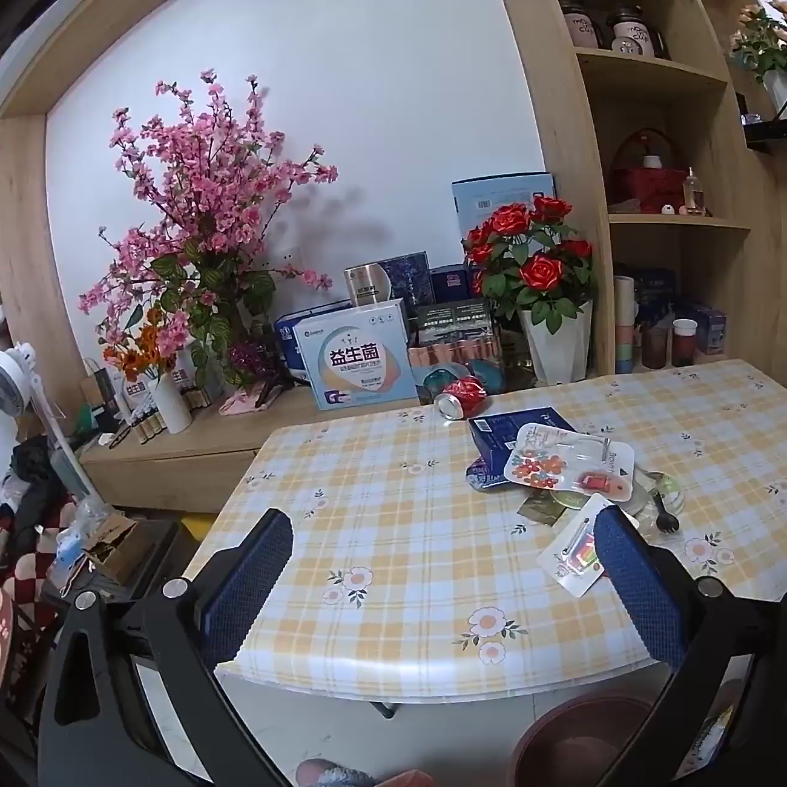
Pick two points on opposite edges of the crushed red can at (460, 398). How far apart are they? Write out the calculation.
Physical size ≈ 10.2 cm
Endpoints: (442, 414), (481, 383)
Apparent size = √((481 − 442)² + (414 − 383)²) = 50 px
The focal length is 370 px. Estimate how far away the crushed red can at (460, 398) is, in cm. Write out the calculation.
Depth = focal length × physical size / apparent size = 370 × 10.2 / 50 = 75.5 cm
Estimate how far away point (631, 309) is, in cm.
73.5
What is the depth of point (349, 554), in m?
0.457
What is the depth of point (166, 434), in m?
1.022
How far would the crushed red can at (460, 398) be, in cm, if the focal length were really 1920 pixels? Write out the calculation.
Depth = focal length × physical size / apparent size = 1920 × 10.2 / 50 = 391.7 cm
